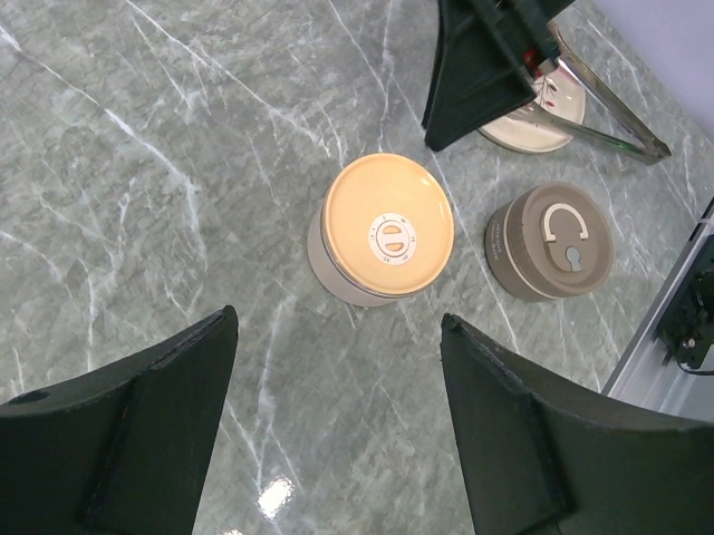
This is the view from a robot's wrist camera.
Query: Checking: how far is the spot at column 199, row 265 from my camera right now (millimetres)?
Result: 368 millimetres or so.
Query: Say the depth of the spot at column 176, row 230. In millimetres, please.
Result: Maybe 368 millimetres.
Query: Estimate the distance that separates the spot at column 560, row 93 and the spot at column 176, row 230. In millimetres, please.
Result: I'd say 492 millimetres.
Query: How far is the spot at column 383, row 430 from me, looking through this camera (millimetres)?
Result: Close to 388 millimetres.
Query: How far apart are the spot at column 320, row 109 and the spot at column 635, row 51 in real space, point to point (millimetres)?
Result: Approximately 518 millimetres.
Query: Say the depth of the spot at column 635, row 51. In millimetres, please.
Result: The spot at column 635, row 51 sits about 640 millimetres away.
